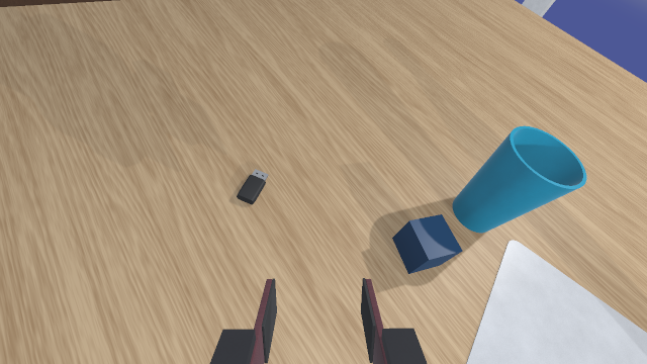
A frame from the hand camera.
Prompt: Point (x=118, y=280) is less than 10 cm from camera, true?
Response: No

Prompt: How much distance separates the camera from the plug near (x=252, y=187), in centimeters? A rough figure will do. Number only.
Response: 27

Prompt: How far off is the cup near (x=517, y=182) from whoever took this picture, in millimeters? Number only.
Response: 244

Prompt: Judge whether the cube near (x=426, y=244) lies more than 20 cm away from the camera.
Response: Yes

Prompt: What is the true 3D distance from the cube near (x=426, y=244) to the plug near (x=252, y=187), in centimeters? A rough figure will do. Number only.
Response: 16

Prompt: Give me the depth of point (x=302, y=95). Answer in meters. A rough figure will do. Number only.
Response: 0.38

